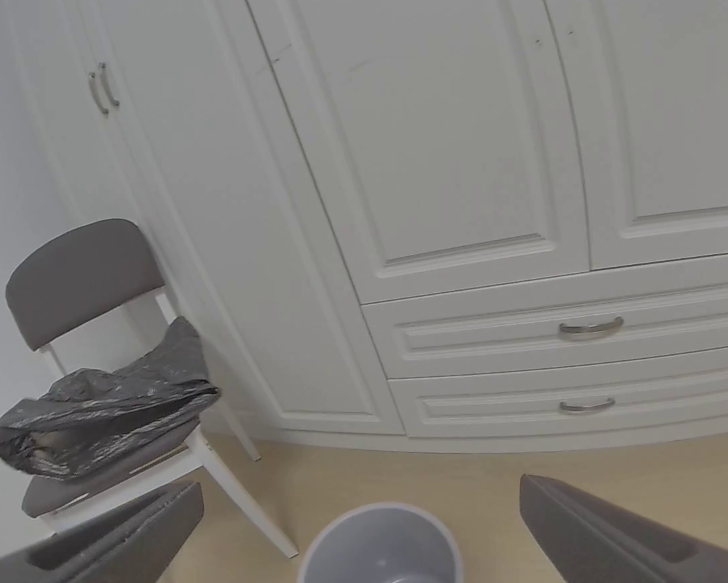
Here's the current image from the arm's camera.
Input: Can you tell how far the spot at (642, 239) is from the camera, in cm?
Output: 43 centimeters.
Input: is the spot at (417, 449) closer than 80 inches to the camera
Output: Yep
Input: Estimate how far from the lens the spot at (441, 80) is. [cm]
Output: Its depth is about 43 centimeters.
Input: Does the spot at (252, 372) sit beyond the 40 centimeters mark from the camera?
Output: Yep
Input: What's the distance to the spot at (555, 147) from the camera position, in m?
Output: It's roughly 0.42 meters from the lens.
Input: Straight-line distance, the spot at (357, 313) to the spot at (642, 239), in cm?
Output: Looks like 50 centimeters.
